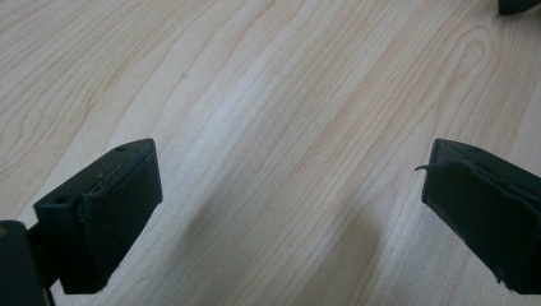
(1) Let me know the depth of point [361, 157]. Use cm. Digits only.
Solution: 12.6
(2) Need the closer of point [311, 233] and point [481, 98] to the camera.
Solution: point [311, 233]
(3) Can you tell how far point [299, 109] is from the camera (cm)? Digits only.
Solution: 13.6
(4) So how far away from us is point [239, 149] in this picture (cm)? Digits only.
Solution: 12.7
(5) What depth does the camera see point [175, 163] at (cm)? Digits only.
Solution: 12.3
